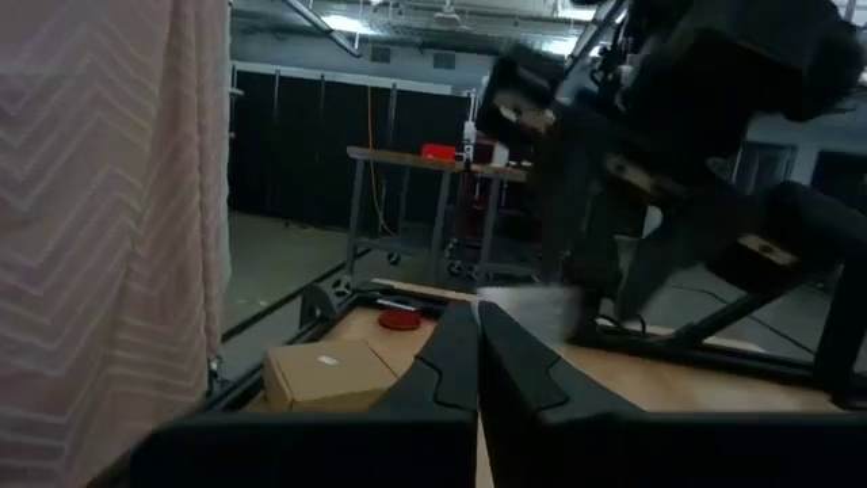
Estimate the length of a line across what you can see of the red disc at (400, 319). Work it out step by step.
Actual size ≈ 6.3 cm
Endpoints: (378, 319), (420, 319)
Size in pixels = 420 − 378 = 42 px
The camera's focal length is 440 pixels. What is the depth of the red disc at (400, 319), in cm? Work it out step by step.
Depth = focal length × actual size / size in pixels = 440 × 6.3 / 42 = 66.0 cm
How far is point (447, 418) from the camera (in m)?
0.04
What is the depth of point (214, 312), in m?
1.31
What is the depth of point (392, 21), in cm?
489.9
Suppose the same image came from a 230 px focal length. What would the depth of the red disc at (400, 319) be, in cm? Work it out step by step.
Depth = focal length × actual size / size in pixels = 230 × 6.3 / 42 = 34.5 cm
